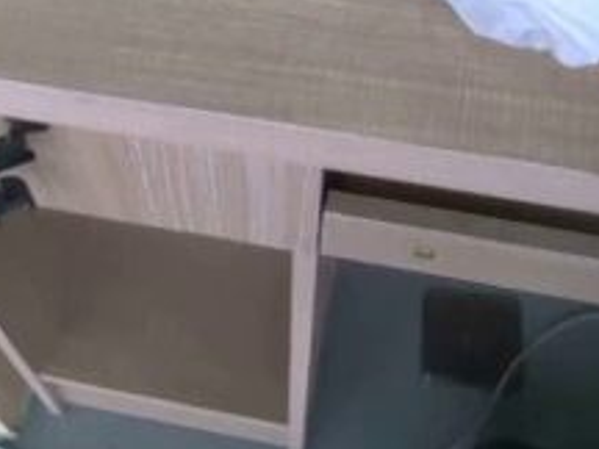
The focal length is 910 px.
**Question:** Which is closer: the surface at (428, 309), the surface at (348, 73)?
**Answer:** the surface at (348, 73)

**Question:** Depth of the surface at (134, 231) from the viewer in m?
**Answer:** roughly 0.993 m

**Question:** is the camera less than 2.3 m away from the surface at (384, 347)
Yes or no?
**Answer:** yes

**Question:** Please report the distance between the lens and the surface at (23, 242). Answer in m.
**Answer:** roughly 0.810 m

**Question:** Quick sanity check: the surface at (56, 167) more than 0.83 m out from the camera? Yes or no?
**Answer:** no

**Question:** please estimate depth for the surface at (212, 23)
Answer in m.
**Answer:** roughly 0.398 m

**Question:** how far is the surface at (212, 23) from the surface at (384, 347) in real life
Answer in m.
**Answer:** roughly 0.739 m

